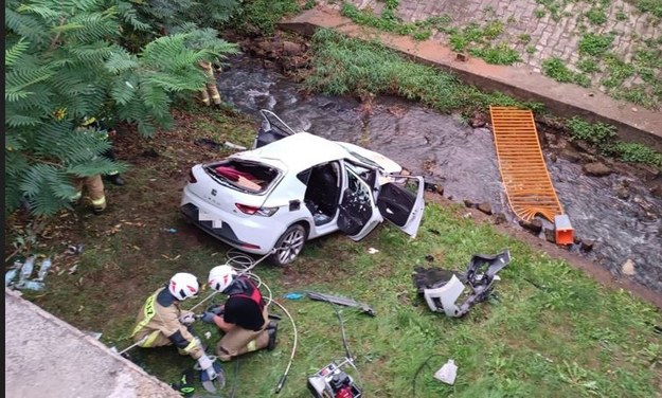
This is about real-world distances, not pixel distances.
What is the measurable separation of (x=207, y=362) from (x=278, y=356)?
79 centimetres

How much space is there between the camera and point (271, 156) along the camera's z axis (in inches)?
294

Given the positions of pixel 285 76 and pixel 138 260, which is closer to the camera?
pixel 138 260

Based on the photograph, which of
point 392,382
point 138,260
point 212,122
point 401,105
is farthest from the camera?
point 401,105

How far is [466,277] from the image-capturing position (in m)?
7.50

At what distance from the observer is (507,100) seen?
42.2 feet

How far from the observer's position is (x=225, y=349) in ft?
18.9

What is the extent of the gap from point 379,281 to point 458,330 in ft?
3.78

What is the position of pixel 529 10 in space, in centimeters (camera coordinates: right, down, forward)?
(474, -453, 1448)

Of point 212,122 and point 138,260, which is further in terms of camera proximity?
point 212,122

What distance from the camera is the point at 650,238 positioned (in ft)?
32.8

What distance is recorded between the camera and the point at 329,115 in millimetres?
12633

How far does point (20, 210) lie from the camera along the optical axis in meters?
7.13

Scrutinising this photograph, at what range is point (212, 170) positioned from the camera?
722cm

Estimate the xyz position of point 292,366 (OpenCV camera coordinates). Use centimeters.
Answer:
(-37, 163, 587)

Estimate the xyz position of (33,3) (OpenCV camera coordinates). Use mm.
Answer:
(-2807, -1843, 5703)

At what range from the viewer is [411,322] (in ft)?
21.7

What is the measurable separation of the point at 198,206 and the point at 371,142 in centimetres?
540

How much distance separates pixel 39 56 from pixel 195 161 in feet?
12.6

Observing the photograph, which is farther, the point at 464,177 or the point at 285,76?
the point at 285,76

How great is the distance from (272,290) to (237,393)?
1.59 m

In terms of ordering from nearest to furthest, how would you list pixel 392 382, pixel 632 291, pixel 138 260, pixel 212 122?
pixel 392 382
pixel 138 260
pixel 632 291
pixel 212 122

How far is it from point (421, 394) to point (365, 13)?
11.4 meters
